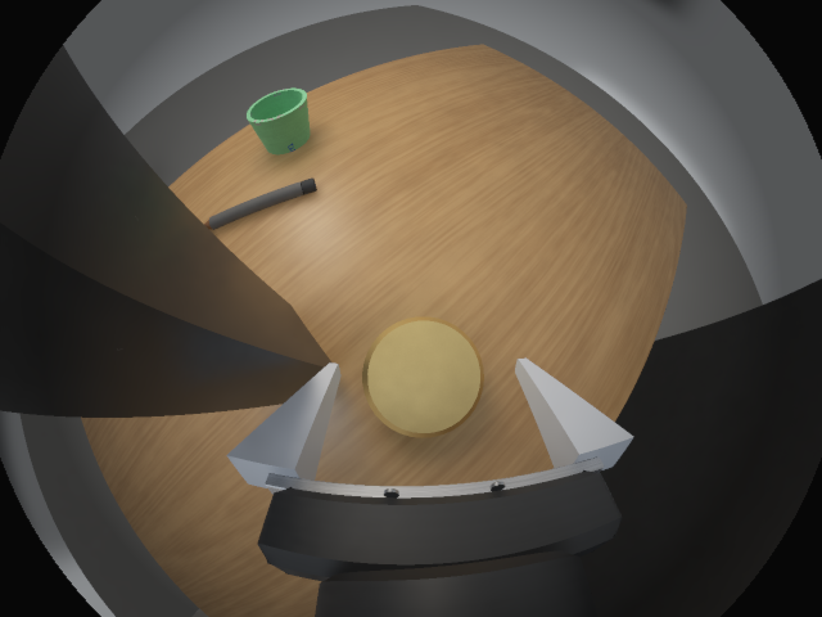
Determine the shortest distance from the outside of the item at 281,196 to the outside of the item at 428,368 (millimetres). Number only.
164
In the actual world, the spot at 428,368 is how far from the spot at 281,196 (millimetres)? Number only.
216
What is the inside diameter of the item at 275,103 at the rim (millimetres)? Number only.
64
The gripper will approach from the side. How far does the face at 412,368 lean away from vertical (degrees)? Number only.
90
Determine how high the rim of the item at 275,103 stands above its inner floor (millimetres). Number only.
56
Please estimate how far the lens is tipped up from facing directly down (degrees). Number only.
16
